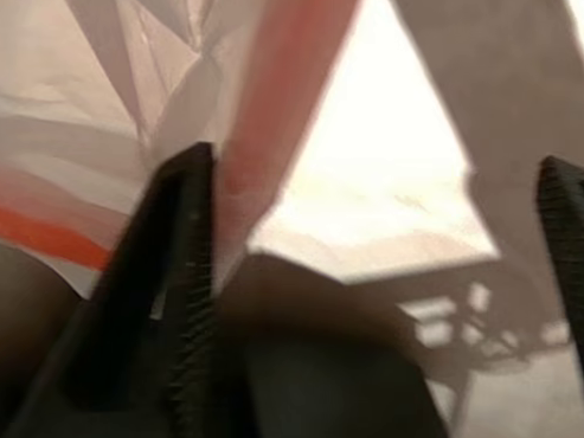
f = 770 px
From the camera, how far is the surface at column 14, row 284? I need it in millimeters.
About 556 mm.
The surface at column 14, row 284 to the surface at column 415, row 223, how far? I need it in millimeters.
297 mm or so.
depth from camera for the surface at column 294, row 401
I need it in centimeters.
Close to 53.5 cm.
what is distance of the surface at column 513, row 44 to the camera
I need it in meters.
It's roughly 0.471 m from the lens.
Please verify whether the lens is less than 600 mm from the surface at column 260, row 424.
Yes.
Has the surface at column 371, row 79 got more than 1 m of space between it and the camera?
No.
